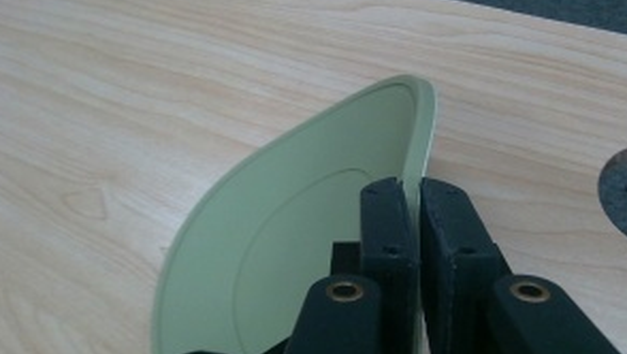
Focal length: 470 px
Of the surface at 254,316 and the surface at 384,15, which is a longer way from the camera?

the surface at 384,15

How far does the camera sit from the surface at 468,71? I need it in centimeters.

23.1 centimeters

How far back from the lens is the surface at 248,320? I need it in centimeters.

19.4 centimeters

